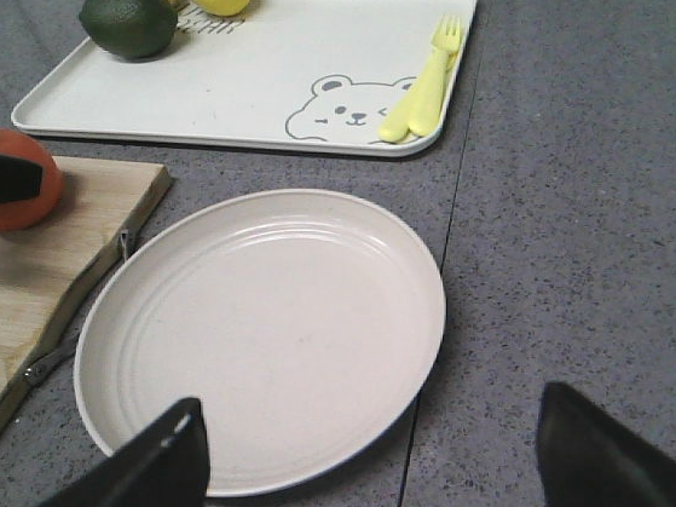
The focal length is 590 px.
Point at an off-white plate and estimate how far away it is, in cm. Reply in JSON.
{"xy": [289, 306], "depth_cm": 35.2}
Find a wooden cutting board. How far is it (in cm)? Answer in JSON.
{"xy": [41, 268], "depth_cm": 38.2}
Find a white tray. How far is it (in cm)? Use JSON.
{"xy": [235, 82], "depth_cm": 52.8}
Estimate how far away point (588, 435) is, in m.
0.09
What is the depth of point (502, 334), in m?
0.32
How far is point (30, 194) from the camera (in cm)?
36.7
